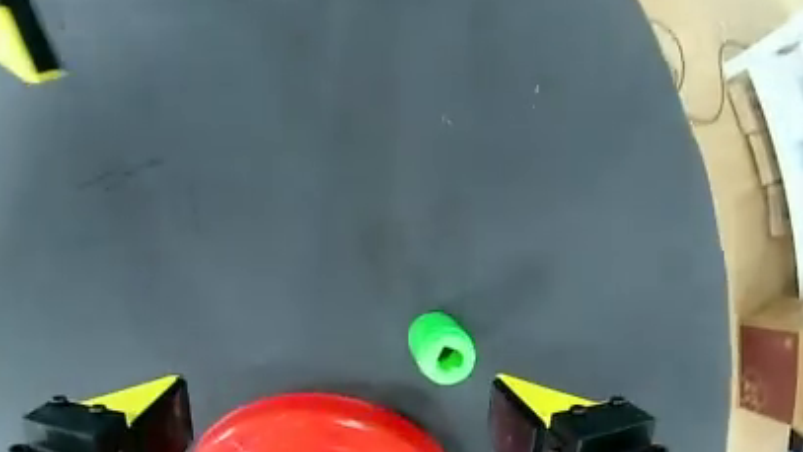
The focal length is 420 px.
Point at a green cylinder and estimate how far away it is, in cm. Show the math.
Location: (444, 354)
Endpoints: (421, 369), (461, 328)
Size in the image = sqrt((461 - 421)**2 + (369 - 328)**2) = 57 px
True size ~ 2.4 cm
Depth = focal length * true size / size in the image = 420 * 2.4 / 57 = 17.7 cm
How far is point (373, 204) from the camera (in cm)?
22.5
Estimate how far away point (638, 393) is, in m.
0.207
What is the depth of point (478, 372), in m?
0.216
